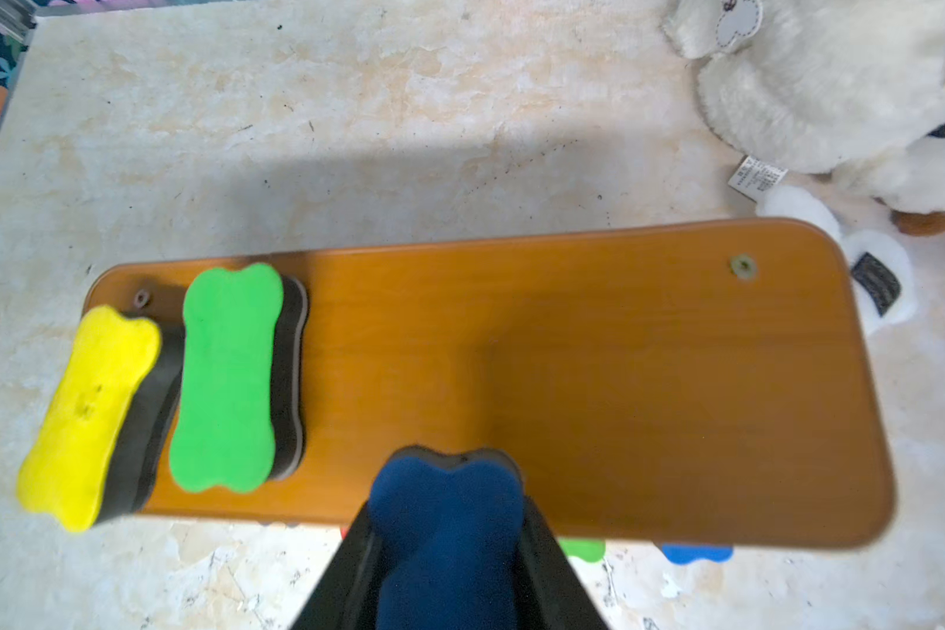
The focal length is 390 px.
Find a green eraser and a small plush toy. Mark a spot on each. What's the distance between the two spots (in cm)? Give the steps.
Green eraser: at (237, 445), depth ≈ 12.9 cm
Small plush toy: at (838, 40), depth ≈ 20.4 cm
Difference in the image plane ≈ 32.2 cm
Depth difference = 20.4 − 12.9 = 7.5 cm
Straight-line distance = √(difference in the image plane² + depth difference²) = √(32.2² + 7.5²) = 33.1 cm
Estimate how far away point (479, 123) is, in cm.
31.8
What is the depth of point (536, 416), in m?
0.132
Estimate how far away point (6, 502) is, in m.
0.327
